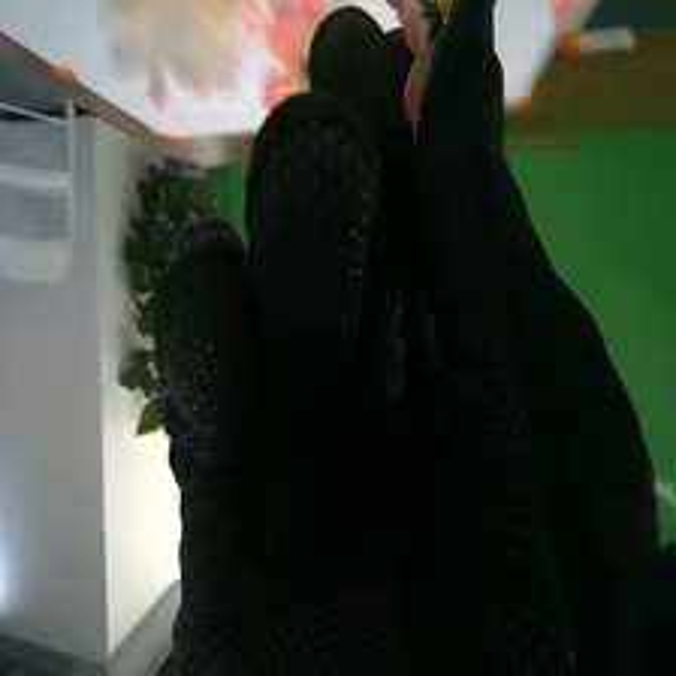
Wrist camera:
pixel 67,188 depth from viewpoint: 227 cm
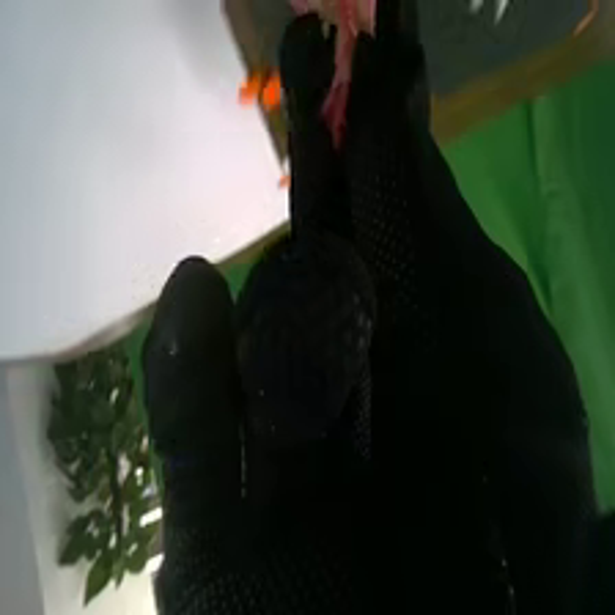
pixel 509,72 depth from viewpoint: 30 cm
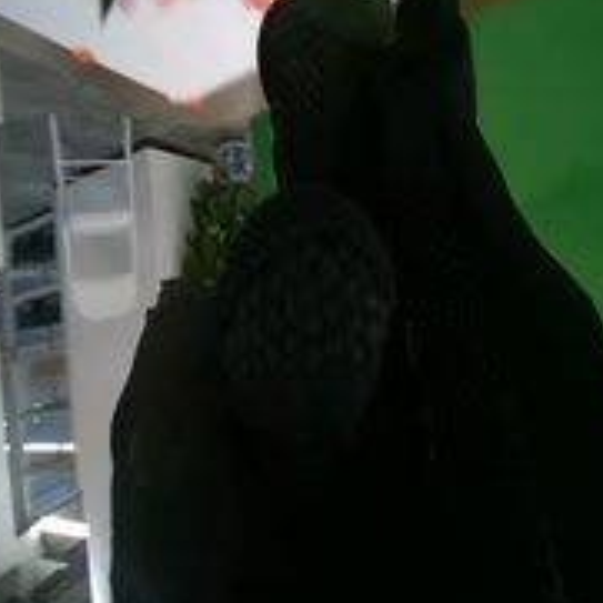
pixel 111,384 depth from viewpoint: 299 cm
